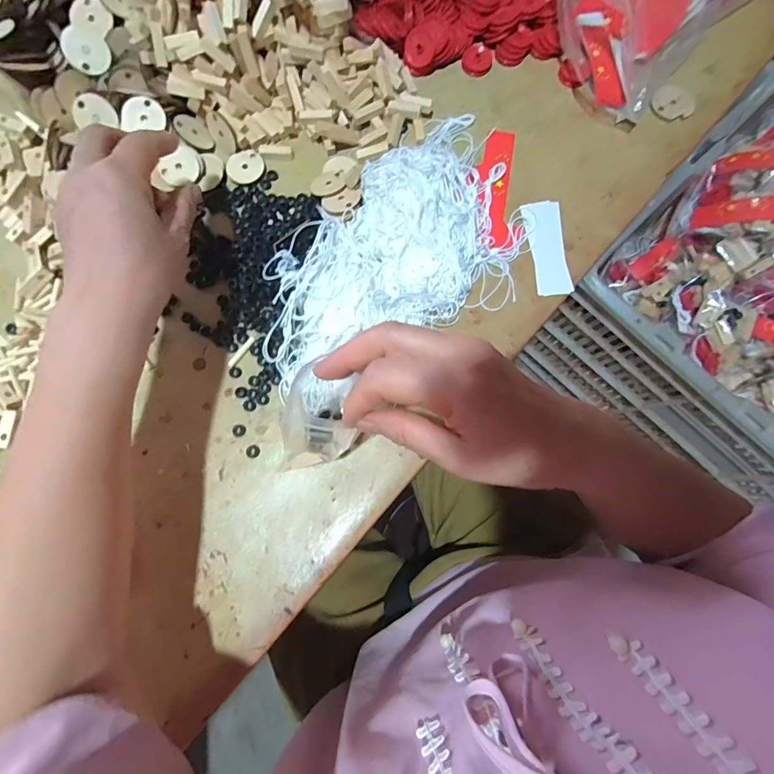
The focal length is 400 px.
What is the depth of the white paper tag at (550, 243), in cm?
35.5
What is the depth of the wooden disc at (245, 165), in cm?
37.2
